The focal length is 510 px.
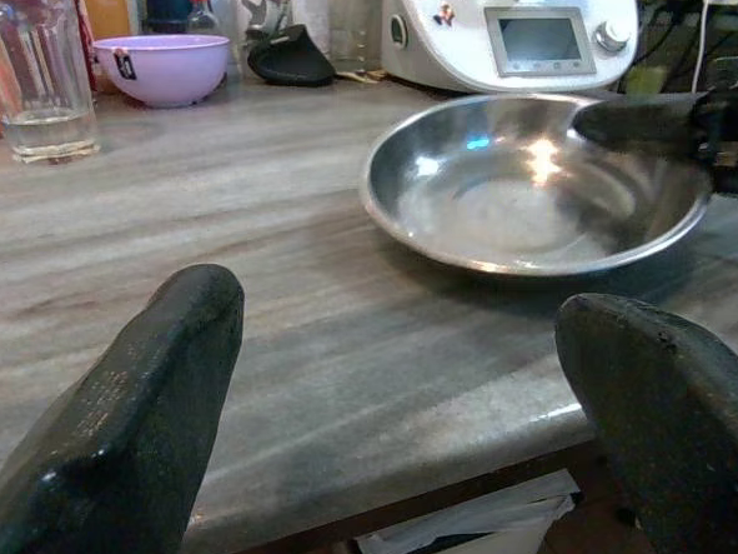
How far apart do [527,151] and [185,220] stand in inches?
7.89

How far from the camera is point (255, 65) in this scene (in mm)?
630

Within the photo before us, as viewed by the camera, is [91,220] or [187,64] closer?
[91,220]

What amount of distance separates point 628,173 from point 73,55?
37.3 centimetres

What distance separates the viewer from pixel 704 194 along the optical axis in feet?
0.680

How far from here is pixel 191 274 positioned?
0.298ft

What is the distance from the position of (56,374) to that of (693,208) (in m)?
0.245

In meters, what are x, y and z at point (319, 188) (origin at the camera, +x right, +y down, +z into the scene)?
(-0.031, -0.056, 0.320)

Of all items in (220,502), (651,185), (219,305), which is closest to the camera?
(219,305)

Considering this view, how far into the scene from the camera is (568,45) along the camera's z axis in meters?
0.546

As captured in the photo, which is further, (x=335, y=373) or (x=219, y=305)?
(x=335, y=373)

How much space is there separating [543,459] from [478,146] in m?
0.197

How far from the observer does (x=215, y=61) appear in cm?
52.7

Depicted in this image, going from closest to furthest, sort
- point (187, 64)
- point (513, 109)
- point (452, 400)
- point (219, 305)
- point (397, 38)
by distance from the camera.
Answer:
point (219, 305) < point (452, 400) < point (513, 109) < point (187, 64) < point (397, 38)

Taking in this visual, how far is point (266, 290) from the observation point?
21.6 centimetres

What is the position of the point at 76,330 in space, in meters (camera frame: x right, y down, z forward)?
(-0.110, 0.020, 0.192)

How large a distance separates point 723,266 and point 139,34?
2.135 ft

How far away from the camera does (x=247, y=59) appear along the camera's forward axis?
0.632m

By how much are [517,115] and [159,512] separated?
0.286 metres

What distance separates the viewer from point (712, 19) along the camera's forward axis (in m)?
0.693

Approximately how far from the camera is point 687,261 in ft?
0.776

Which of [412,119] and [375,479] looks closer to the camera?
[375,479]

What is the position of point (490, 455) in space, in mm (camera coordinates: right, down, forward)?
(36, 53, 150)
